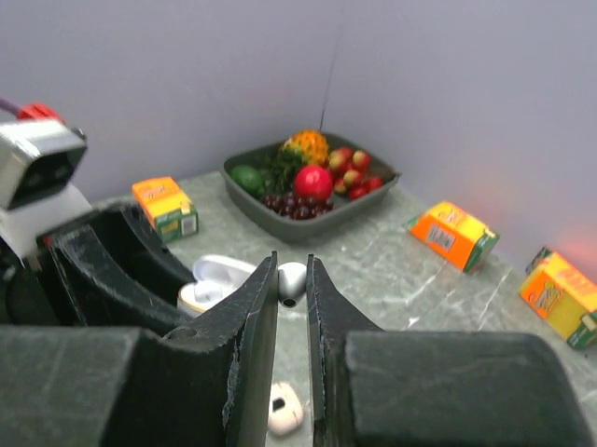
I'd like the distance from the camera to the spot at (435, 250).
=> Maybe 71.5 cm.
which one closer to camera, the spot at (20, 175) or the spot at (61, 225)?
=> The spot at (20, 175) is nearer the lens.
Compare the depth of the spot at (270, 273) and the spot at (528, 312); which is closer to the camera?
=> The spot at (270, 273) sits closer.
From this vantage point, how far off is the spot at (502, 181)?
=> Roughly 69.2 cm from the viewpoint.
Estimate, in the real 3D scene, the distance from the spot at (20, 175) to the spot at (412, 158).
=> roughly 75.9 cm
Checking: how far is the spot at (412, 158) from my camera right now?
=> Depth: 82.2 cm.
Tell me how far it is between the spot at (528, 312) and the spot at (502, 181).
=> Straight line: 24.3 cm.
